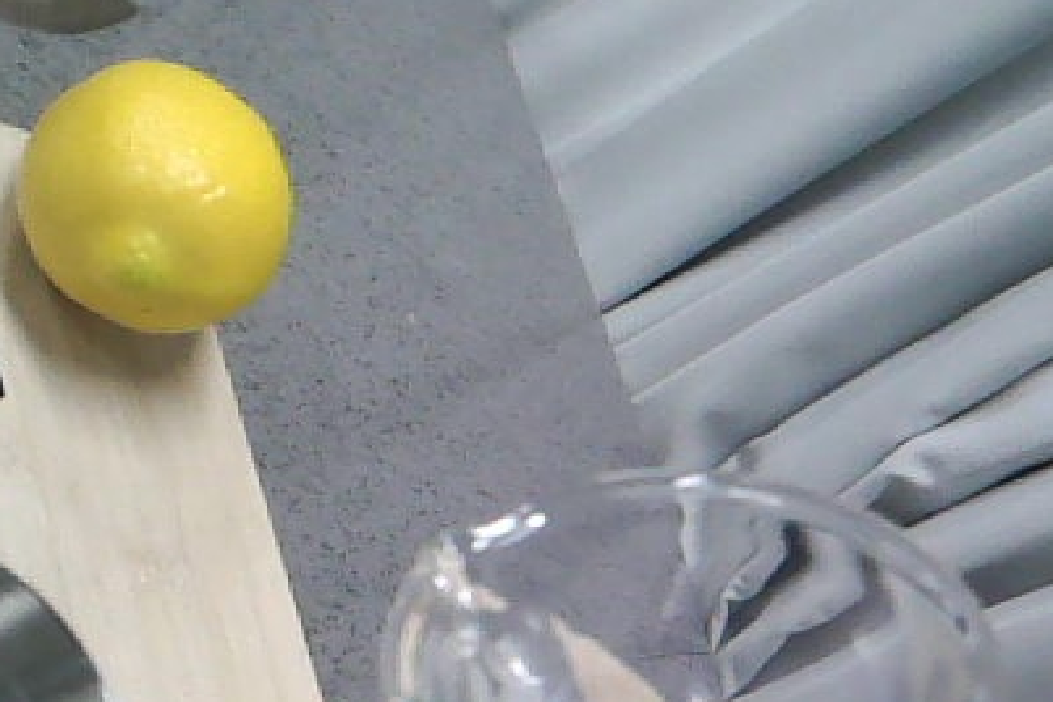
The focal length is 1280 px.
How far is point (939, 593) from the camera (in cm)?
10.7
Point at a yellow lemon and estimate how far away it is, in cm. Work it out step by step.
Pixel: (155, 195)
Opposite edges: (99, 316), (216, 81)
Span in pixels = sqrt((216 - 99)^2 + (316 - 81)^2) = 263 px
True span: about 6.8 cm
Distance from the camera = focal length * true span / span in pixels = 1280 * 6.8 / 263 = 33.1 cm
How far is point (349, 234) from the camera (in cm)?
52.3
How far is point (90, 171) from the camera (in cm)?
30.5
